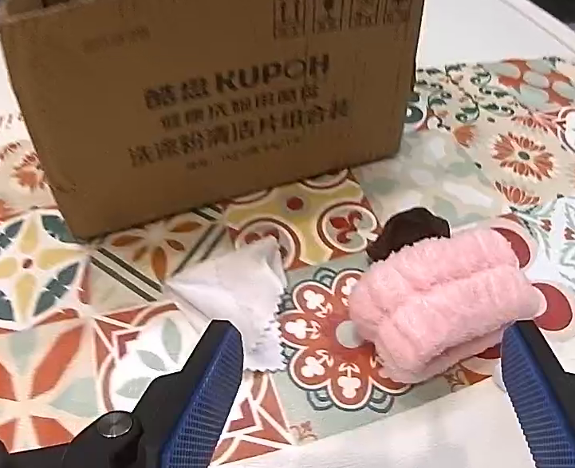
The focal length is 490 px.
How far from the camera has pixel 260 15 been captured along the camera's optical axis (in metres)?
0.23

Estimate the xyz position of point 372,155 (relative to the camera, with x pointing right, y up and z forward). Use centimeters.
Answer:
(5.8, 5.4, 33.0)

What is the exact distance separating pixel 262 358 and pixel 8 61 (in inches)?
7.54

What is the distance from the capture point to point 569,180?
323 mm

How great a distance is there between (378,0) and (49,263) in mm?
252

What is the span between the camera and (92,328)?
25.7 cm

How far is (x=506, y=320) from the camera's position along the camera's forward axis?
0.22m

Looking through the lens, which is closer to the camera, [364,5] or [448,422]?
[448,422]

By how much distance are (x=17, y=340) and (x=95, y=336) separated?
5.2cm

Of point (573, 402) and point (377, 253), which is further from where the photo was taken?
point (377, 253)

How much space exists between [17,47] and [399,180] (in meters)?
0.25

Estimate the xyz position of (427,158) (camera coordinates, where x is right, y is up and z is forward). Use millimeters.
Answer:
(101, 55, 343)

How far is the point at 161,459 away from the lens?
0.08 m

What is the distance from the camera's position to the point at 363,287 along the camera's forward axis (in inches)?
8.88

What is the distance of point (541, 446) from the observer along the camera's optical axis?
8.4cm

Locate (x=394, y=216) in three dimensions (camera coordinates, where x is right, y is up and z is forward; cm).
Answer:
(6.3, 1.0, 28.4)

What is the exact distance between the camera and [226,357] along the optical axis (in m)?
0.12

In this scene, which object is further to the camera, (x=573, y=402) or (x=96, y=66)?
(x=96, y=66)

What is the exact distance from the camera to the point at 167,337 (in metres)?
0.25

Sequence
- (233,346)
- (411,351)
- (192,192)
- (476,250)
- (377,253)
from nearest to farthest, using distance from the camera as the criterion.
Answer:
1. (233,346)
2. (411,351)
3. (476,250)
4. (377,253)
5. (192,192)

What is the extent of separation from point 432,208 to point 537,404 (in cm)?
23.1

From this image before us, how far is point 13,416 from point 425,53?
0.46 metres

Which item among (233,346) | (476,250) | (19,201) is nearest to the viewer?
(233,346)
